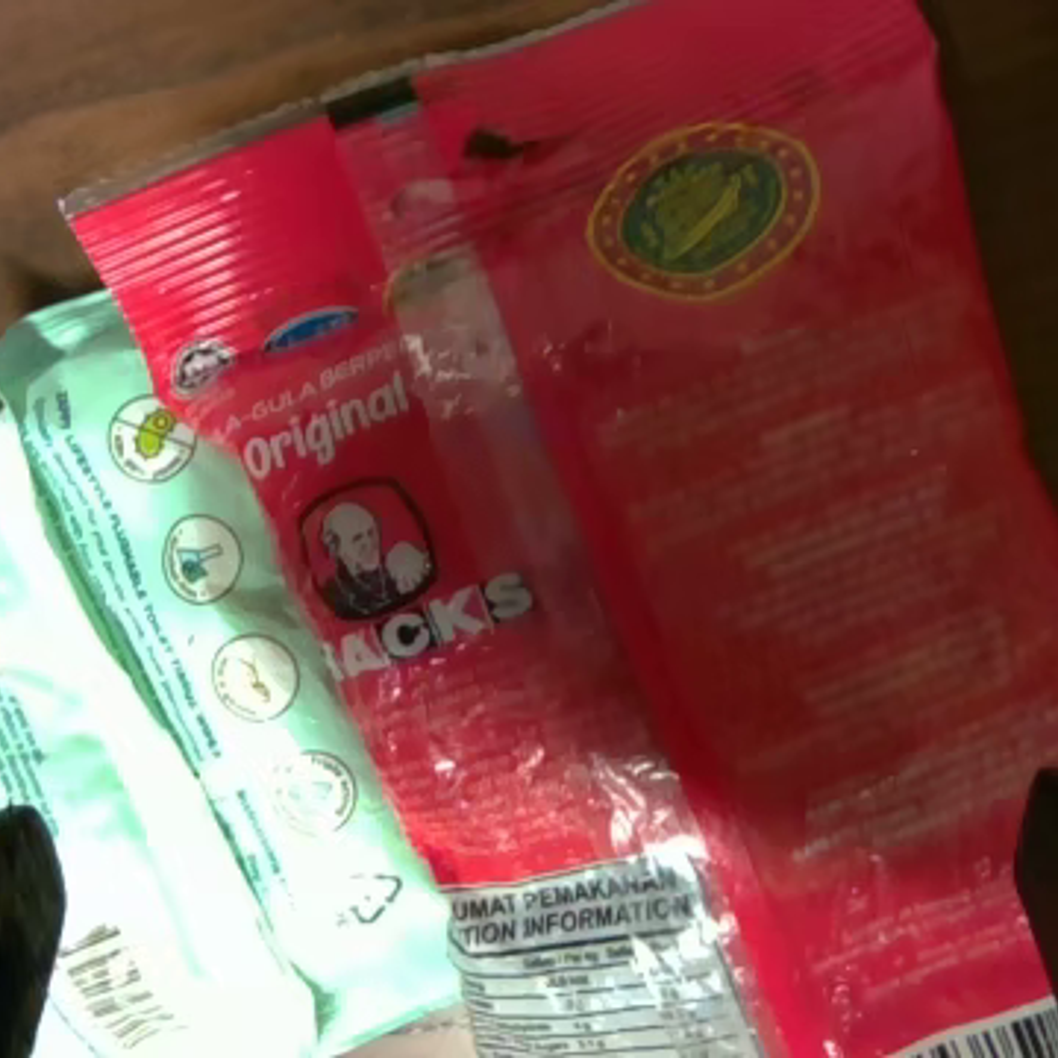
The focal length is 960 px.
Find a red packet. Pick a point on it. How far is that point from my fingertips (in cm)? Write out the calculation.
Where the fingertips would meet: at (512, 875), depth ≈ 9.5 cm
Red packet: at (553, 298), depth ≈ 11.8 cm
Forward = object depth - fingertip depth = 11.8 - 9.5 = 2.3 cm
Right of the fingertips ≈ 0.5 cm
Down from the fingertips ≈ -6.3 cm
Total distance = √(forward² + right² + down²) = √(2.3² + 0.5² + (-6.3)²) = 6.7 cm
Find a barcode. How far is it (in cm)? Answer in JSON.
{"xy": [127, 1012], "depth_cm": 14.9}
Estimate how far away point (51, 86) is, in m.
0.161
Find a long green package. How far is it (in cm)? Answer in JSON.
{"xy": [24, 724], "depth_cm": 14.5}
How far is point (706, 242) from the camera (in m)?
0.117
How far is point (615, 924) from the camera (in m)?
0.120
